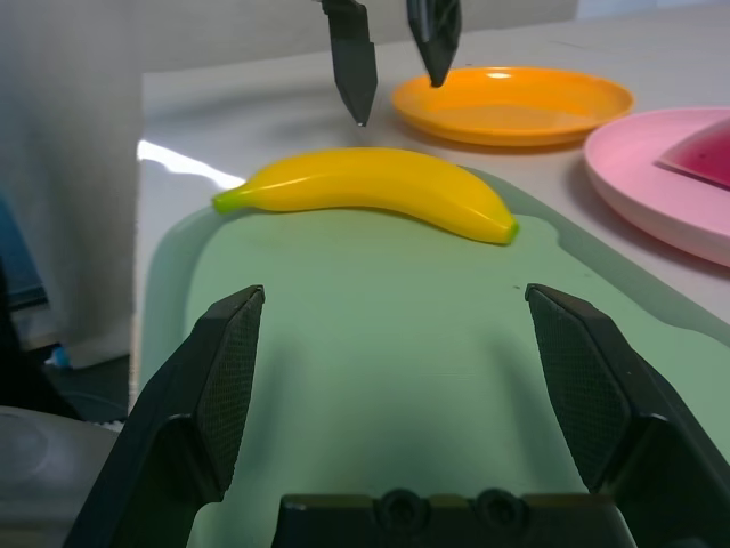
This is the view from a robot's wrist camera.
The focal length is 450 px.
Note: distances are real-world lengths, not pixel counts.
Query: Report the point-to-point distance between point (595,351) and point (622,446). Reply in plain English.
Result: Roughly 1.9 cm in a straight line.
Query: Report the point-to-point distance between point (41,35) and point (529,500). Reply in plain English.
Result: Roughly 103.0 cm in a straight line.
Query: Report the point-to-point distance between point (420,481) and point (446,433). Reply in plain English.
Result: Roughly 1.9 cm in a straight line.
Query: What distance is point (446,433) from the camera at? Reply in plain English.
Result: Roughly 15.0 cm from the viewpoint.
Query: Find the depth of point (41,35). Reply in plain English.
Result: 78.4 cm or so.
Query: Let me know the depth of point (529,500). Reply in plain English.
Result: I'd say 6.3 cm.
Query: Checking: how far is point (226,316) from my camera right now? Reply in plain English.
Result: About 10.3 cm from the camera.
